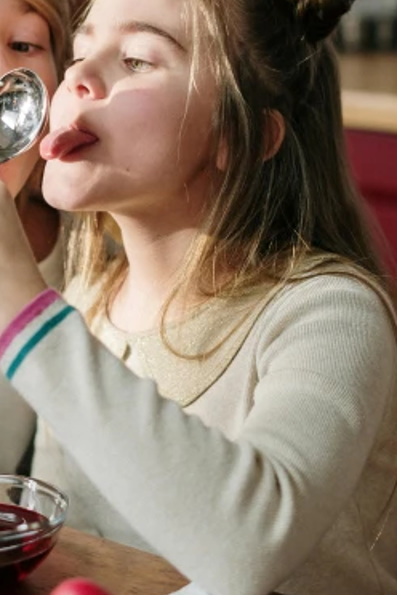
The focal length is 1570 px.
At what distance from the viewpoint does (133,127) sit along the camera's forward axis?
120 centimetres

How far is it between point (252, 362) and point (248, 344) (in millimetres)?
14

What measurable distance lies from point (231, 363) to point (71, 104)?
243 mm

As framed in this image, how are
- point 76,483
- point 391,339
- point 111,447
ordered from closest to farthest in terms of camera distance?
point 111,447
point 391,339
point 76,483

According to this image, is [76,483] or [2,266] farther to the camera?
[76,483]

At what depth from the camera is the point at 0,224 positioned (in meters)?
1.02

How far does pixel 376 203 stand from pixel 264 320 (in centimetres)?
130

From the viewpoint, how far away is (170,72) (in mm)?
1236

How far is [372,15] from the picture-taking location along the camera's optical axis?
3079mm

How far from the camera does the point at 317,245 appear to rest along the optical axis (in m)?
1.30

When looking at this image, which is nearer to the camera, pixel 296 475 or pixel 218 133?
pixel 296 475

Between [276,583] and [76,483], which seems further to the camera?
[76,483]

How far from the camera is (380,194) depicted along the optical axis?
8.11 ft

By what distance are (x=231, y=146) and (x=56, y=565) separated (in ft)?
1.26

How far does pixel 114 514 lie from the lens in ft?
4.34

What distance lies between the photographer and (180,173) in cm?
124

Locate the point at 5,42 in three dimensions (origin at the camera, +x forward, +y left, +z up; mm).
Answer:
(1515, 189, 250)

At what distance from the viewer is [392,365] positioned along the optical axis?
1.11 meters

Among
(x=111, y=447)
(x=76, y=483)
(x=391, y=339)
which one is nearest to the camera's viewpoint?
(x=111, y=447)

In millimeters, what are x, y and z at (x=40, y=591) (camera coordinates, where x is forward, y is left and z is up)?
(1015, 101, -188)

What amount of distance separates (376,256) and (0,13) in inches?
18.3

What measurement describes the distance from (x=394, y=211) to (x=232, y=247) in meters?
1.22

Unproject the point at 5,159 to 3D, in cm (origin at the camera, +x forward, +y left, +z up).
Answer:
(126, 16, 11)
